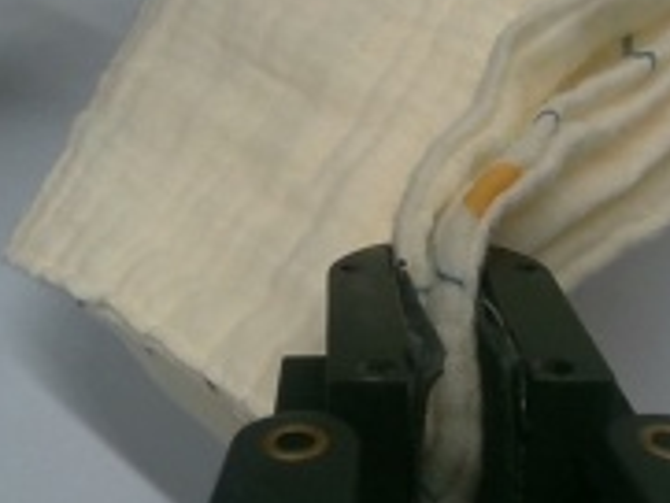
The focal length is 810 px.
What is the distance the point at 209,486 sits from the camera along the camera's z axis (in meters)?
0.173

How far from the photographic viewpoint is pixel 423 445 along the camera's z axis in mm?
86

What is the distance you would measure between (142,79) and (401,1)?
0.058 m

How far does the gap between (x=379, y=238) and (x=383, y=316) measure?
0.035 metres

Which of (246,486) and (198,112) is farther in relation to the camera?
(198,112)

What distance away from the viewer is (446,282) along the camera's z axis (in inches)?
3.76

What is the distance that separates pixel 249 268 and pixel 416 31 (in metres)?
0.053

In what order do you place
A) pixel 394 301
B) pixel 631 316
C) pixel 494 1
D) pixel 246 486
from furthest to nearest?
pixel 631 316
pixel 494 1
pixel 394 301
pixel 246 486

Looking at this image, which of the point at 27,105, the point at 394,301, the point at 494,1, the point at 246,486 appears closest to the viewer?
the point at 246,486

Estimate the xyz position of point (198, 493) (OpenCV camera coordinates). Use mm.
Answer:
(-29, 52, 173)

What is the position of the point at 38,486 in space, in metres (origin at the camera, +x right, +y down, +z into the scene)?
(-0.067, 0.053, 0.183)

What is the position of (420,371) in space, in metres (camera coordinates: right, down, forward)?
(0.009, 0.012, 0.082)

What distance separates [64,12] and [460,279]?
0.245 m

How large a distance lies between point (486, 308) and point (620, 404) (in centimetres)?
2.0

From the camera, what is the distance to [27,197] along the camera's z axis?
24.1 cm

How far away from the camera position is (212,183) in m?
0.150

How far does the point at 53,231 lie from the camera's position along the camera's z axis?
167 mm

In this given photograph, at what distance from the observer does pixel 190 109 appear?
0.536 ft

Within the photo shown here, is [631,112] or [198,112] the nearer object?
[631,112]

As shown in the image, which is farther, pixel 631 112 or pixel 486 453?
pixel 631 112

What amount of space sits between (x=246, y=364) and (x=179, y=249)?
32 mm

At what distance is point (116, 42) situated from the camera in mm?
276

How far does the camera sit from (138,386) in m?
0.192
